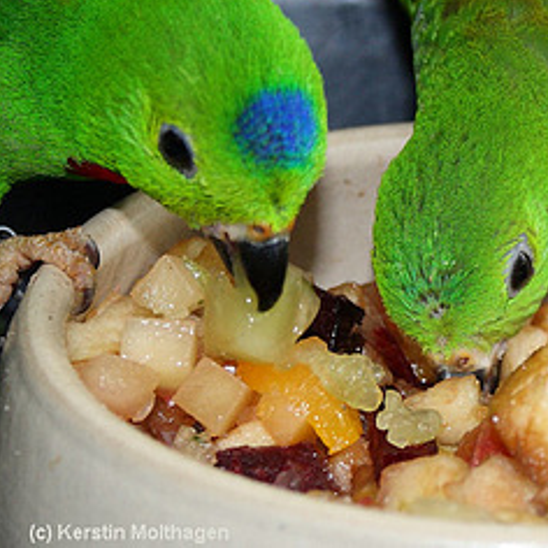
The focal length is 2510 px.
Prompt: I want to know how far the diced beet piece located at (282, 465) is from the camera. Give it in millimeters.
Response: roughly 278mm

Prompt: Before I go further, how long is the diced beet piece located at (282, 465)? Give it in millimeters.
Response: roughly 13mm

